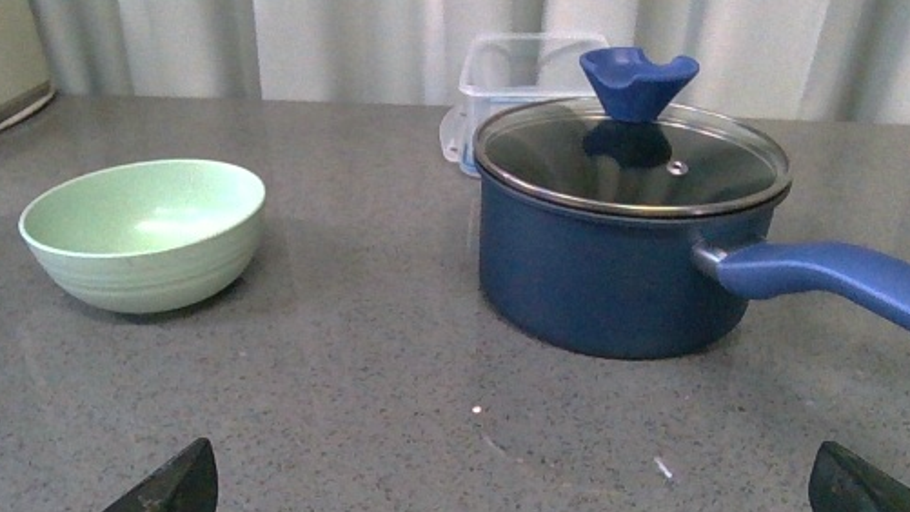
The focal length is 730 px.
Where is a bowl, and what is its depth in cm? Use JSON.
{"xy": [142, 235], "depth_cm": 46.2}
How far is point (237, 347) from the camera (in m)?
0.39
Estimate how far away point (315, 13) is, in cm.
72.8
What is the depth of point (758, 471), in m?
0.31
